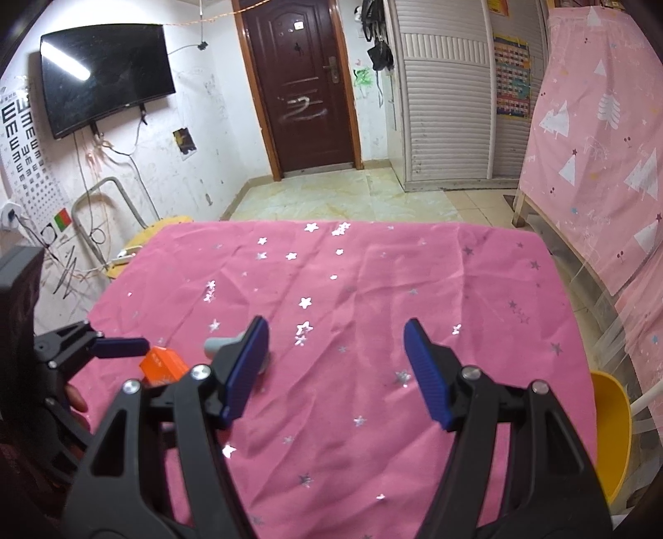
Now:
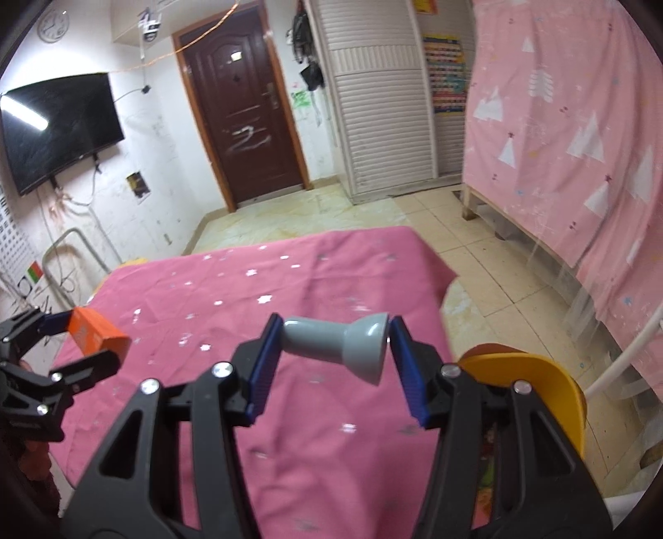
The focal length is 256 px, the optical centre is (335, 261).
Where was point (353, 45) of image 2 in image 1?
[425, 32]
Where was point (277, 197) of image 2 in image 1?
[326, 172]
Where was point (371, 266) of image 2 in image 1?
[519, 270]
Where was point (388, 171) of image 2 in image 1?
[445, 163]
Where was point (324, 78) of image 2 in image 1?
[393, 60]
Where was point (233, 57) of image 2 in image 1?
[296, 26]
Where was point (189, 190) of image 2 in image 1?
[236, 153]
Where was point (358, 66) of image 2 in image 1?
[428, 54]
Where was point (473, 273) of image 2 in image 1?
hidden
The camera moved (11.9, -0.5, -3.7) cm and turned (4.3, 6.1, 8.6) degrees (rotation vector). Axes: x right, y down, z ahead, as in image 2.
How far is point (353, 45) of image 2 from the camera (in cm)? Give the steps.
In image 1: (425, 32)
Lens distortion: too large to triangulate
Depth ≈ 128.1 cm
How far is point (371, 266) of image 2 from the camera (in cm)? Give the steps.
In image 1: (519, 270)
Lens distortion: too large to triangulate
Depth ≈ 25.5 cm
